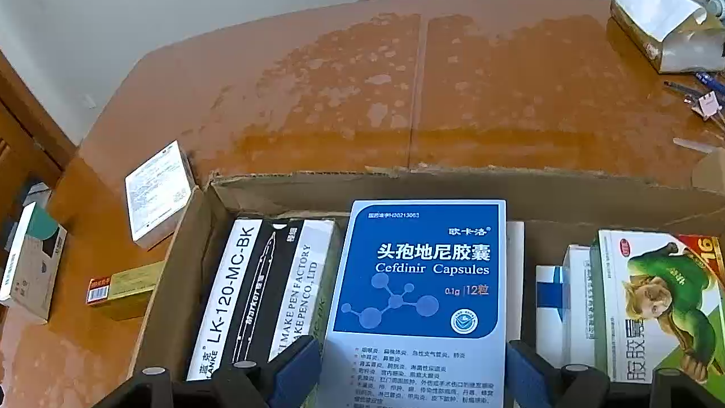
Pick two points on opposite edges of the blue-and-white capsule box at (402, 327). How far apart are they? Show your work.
Real size ≈ 6.9 cm
Edge pixels: (328, 325), (505, 331)
Apparent size = √((505 − 328)² + (331 − 325)²) = 177 px
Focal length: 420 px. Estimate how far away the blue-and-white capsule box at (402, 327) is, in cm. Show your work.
Distance from the camera = focal length × real size ÷ apparent size = 420 × 6.9 ÷ 177 = 16.4 cm
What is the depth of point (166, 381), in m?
0.078
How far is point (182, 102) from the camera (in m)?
0.435
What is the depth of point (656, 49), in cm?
34.2
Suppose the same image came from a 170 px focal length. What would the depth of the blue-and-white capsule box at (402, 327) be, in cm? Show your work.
Distance from the camera = focal length × real size ÷ apparent size = 170 × 6.9 ÷ 177 = 6.6 cm
